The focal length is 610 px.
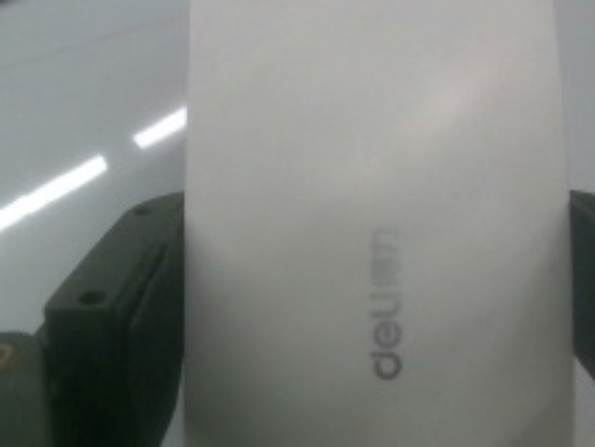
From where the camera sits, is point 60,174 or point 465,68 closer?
point 465,68

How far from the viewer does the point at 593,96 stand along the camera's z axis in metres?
0.212

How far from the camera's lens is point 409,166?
3.61 inches

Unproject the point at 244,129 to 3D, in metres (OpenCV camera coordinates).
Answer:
(-0.008, -0.014, 0.093)

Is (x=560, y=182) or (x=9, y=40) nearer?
(x=560, y=182)

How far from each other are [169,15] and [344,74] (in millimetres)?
92

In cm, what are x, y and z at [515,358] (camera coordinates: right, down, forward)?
(3.2, 2.0, 8.9)

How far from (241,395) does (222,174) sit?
0.032 m

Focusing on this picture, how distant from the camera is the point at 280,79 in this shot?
9.4 cm

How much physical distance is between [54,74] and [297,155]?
0.320ft

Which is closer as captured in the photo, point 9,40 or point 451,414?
point 451,414

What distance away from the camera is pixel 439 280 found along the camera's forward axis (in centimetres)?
8.9

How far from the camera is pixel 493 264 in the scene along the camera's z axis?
0.295 feet

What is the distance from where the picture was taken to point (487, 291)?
89 mm

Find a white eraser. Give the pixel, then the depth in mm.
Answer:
[375, 224], 90 mm

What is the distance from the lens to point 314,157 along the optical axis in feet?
0.301

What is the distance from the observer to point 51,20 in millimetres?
161
